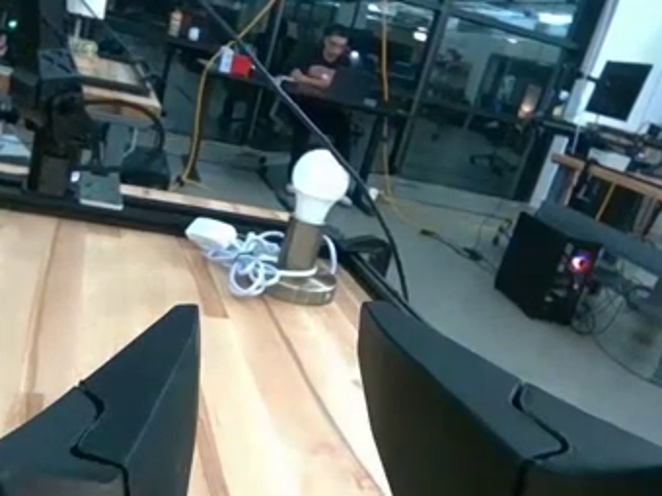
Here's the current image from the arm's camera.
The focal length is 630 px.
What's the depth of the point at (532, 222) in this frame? 363 centimeters
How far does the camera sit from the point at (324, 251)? 77 centimeters
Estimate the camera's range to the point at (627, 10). 495 centimeters
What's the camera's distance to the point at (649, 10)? 494 centimeters
